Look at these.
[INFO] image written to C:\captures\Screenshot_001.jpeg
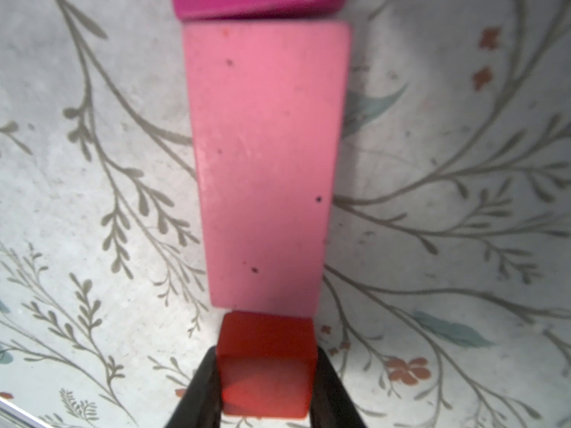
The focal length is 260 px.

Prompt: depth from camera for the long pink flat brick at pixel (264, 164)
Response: approx. 51 millimeters

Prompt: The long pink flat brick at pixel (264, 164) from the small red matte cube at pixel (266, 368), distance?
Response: approx. 58 millimeters

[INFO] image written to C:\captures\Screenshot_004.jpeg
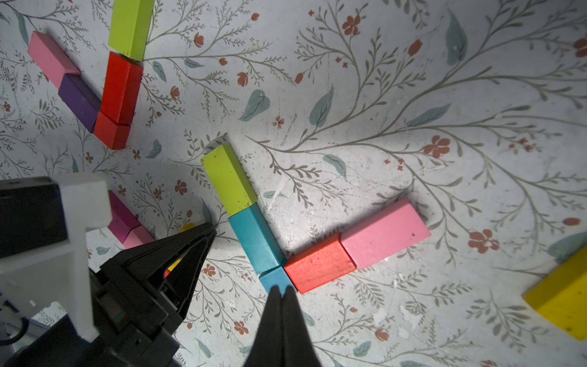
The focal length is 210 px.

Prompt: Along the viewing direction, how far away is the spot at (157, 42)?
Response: approx. 206 millimeters

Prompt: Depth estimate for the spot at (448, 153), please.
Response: approx. 152 millimeters

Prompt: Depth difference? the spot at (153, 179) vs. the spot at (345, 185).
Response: approx. 63 millimeters

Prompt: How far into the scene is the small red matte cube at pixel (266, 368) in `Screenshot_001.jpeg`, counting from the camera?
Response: approx. 77 millimeters

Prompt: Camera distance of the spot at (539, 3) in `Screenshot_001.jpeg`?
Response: approx. 51 millimeters

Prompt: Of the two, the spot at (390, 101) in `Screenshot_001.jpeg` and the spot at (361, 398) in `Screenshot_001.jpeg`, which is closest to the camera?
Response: the spot at (390, 101) in `Screenshot_001.jpeg`

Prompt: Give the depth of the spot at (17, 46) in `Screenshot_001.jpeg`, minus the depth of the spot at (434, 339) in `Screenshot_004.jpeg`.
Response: -123 millimeters

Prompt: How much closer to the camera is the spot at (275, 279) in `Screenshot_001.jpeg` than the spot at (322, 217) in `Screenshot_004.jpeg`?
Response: 127 millimeters

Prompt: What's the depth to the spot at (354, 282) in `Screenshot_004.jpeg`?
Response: approx. 192 millimeters

